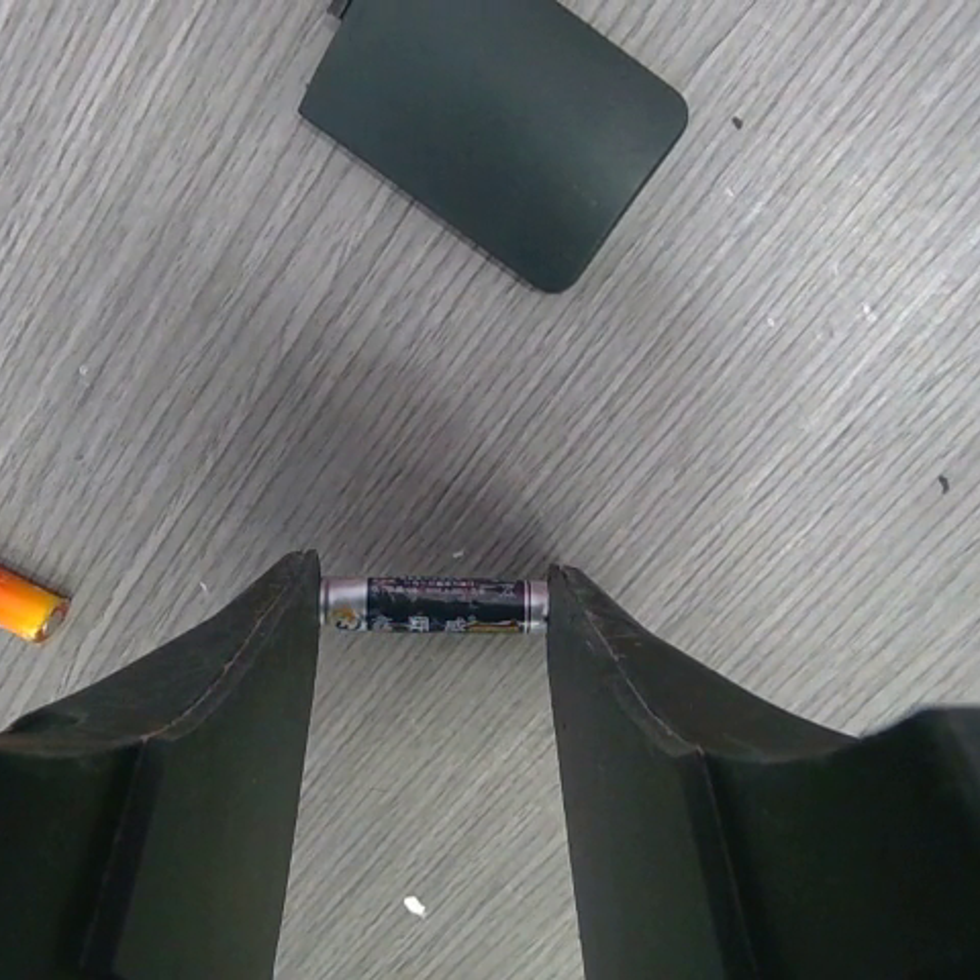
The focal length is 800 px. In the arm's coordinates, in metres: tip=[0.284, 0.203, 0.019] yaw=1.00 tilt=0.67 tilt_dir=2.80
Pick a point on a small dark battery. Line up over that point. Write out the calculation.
Small dark battery: at (356, 603)
Going straight down, the gripper lands at: (435, 581)
Offset right in the picture ≈ -0.015 m
Offset up in the picture ≈ -0.005 m
Picture right, in the arm's axes = (cos(yaw), sin(yaw)) = (cos(1.00), sin(1.00)) = (0.540, 0.841)
Picture up, in the arm's axes = (-sin(yaw), cos(yaw)) = (-0.841, 0.540)
Move = offset right * picture right + offset up * picture up = -0.015 * (0.540, 0.841) + (-0.005) * (-0.841, 0.540) = (-0.004, -0.015) m
New position = tip + move = (0.284, 0.203) + (-0.004, -0.015) = (0.280, 0.188) m
Length of the move = sqrt((-0.004)^2 + (-0.015)^2) = 0.016 m
Lined up to begin with (within 0.02 m)? 0.016 < 0.02, so yes
